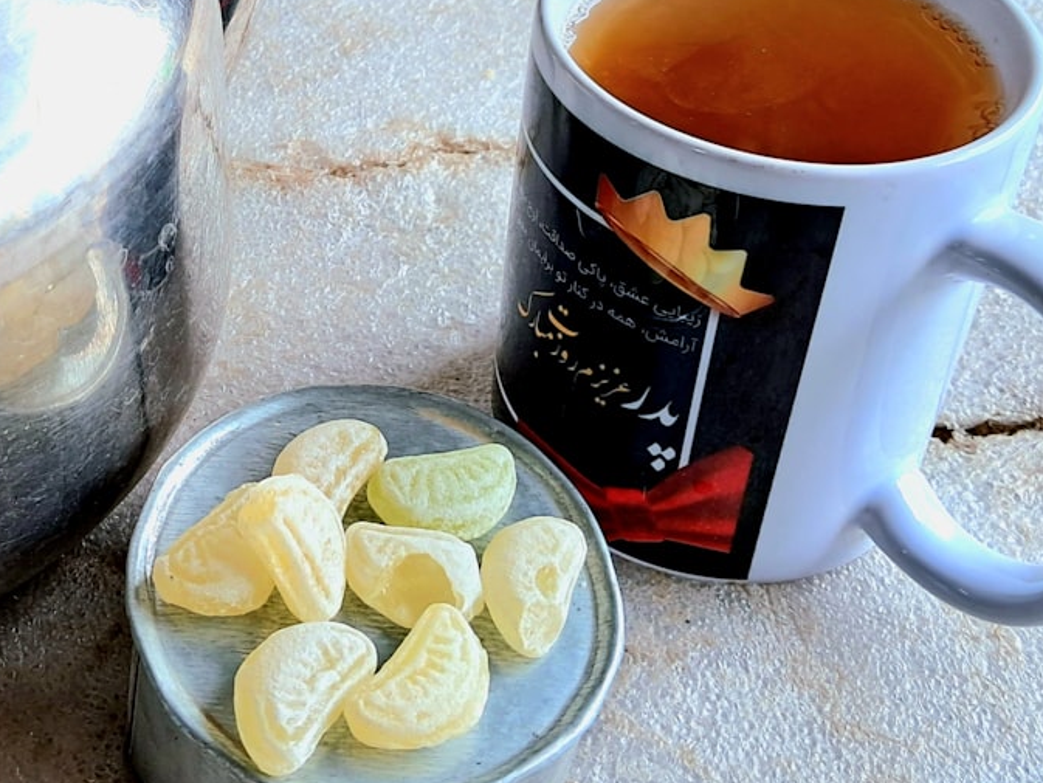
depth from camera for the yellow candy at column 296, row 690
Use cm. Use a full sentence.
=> The picture puts the yellow candy at column 296, row 690 at a depth of 36.7 centimeters.
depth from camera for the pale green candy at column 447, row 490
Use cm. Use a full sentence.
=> The picture puts the pale green candy at column 447, row 490 at a depth of 40.1 centimeters.
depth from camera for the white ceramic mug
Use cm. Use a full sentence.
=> The picture puts the white ceramic mug at a depth of 39.3 centimeters.
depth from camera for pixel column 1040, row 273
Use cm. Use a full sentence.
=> The picture puts pixel column 1040, row 273 at a depth of 37.9 centimeters.
